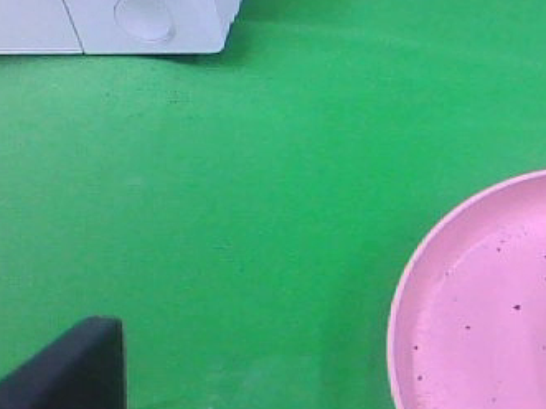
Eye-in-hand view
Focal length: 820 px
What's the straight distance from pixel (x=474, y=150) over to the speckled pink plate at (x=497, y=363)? 137 mm.
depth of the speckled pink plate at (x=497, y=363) 379 mm.
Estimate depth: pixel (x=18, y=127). 527 mm.
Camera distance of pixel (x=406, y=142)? 477 mm.
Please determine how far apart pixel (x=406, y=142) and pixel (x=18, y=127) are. 238 mm.
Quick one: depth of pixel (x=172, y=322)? 424 mm.
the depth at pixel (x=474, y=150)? 466 mm.
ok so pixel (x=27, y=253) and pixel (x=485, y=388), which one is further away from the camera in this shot Pixel (x=27, y=253).
